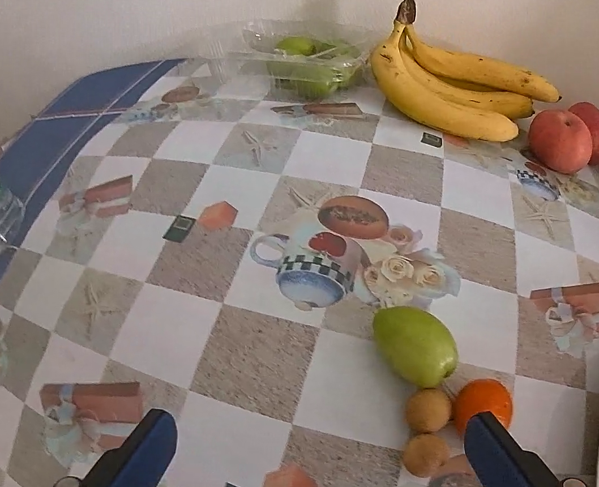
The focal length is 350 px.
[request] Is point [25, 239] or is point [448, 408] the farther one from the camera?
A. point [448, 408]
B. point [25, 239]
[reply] B
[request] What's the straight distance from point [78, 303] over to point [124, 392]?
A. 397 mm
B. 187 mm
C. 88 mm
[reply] C
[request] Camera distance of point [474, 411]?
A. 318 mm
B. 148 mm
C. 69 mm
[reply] B
